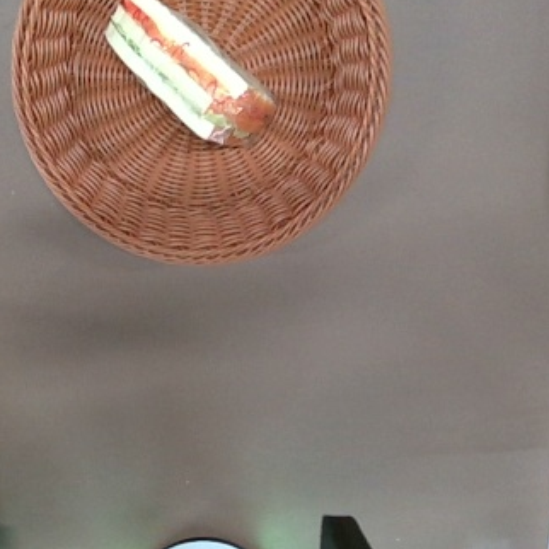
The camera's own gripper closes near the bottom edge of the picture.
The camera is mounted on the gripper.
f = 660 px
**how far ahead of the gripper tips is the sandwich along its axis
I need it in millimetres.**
331

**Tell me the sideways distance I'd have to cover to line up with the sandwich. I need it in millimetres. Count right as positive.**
21

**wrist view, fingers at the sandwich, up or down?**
up

